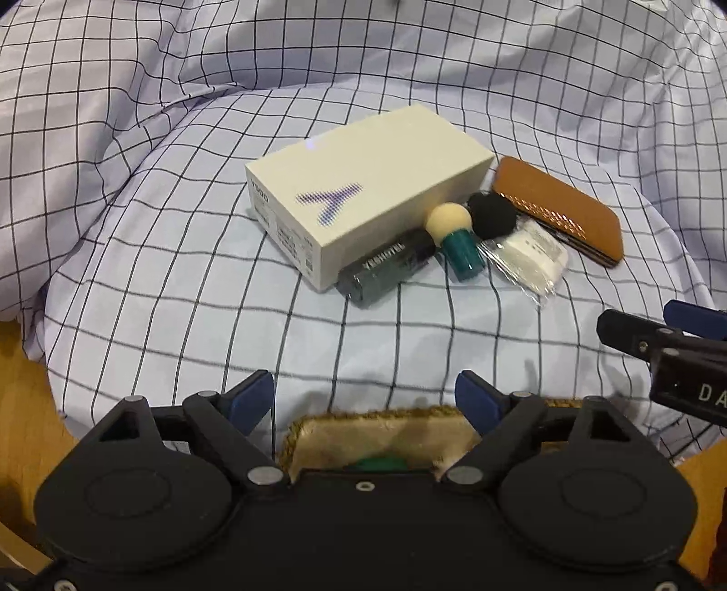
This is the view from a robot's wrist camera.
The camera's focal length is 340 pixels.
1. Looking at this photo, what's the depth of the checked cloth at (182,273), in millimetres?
The camera is 219 mm from the checked cloth at (182,273).
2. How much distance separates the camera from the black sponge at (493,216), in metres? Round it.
The depth is 0.23 m.
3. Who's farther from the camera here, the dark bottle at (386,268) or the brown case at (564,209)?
The brown case is deeper.
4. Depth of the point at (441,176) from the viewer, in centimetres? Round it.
Depth: 22 cm.
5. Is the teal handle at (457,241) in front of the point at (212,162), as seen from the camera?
Yep.
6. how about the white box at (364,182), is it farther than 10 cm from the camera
Yep.
